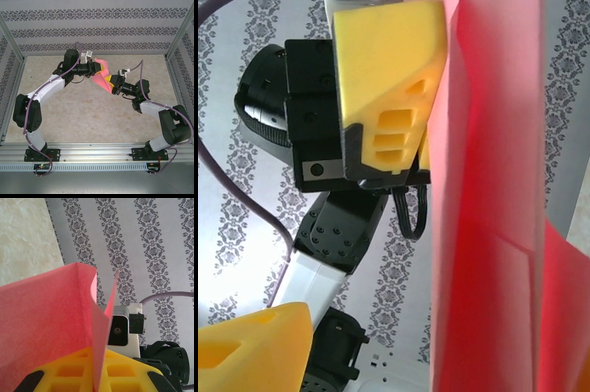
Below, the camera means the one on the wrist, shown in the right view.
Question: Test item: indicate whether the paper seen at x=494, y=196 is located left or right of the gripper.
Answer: right

